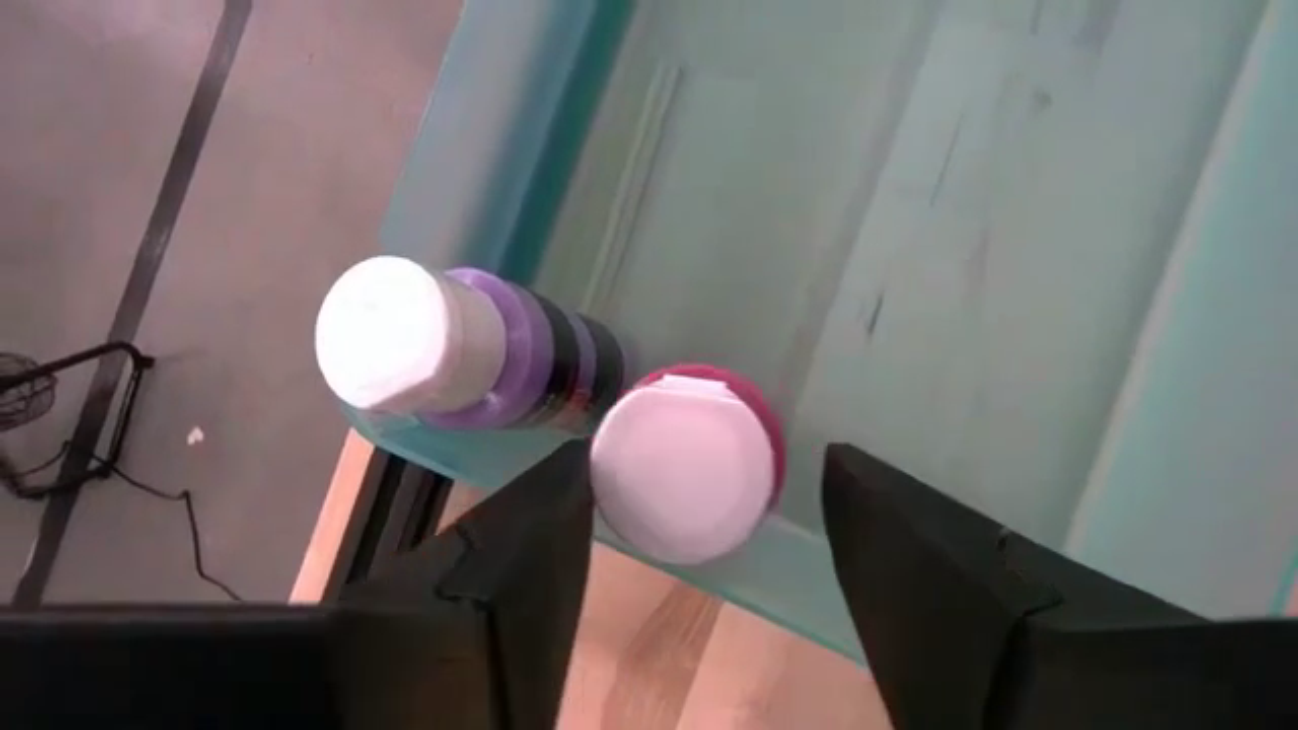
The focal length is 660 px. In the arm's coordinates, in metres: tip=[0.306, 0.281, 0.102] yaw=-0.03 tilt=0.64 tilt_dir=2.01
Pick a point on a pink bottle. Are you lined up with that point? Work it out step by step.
Pink bottle: at (688, 461)
Going straight down, the gripper lands at: (714, 484)
Error right in the image ≈ 0.002 m
Error up in the image ≈ 0.002 m
Image right, in the arm's axes = (cos(yaw), sin(yaw)) = (cos(-0.03), sin(-0.03)) = (1.000, -0.030)
Image up, in the arm's axes = (-sin(yaw), cos(yaw)) = (0.030, 1.000)
Move = error right × image right + error up × image up = 0.002 × (1.000, -0.030) + 0.002 × (0.030, 1.000) = (0.002, 0.002) m
Target = tip + move = (0.306, 0.281) + (0.002, 0.002) = (0.308, 0.283) m
Distance to move = √(0.002² + 0.002²) = 0.003 m
Lined up (within 0.02 m)? 0.003 < 0.02, so yes
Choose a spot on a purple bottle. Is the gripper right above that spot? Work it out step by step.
Purple bottle: at (437, 353)
Going straight down, the gripper lands at: (714, 484)
Error right in the image ≈ -0.040 m
Error up in the image ≈ 0.021 m
Image right, in the arm's axes = (cos(yaw), sin(yaw)) = (cos(-0.03), sin(-0.03)) = (1.000, -0.030)
Image up, in the arm's axes = (-sin(yaw), cos(yaw)) = (0.030, 1.000)
Move = error right × image right + error up × image up = -0.040 × (1.000, -0.030) + 0.021 × (0.030, 1.000) = (-0.039, 0.022) m
Target = tip + move = (0.306, 0.281) + (-0.039, 0.022) = (0.267, 0.303) m
Distance to move = √((-0.039)² + 0.022²) = 0.045 m
Lined up (within 0.02 m)? 0.045 ≥ 0.02, so no
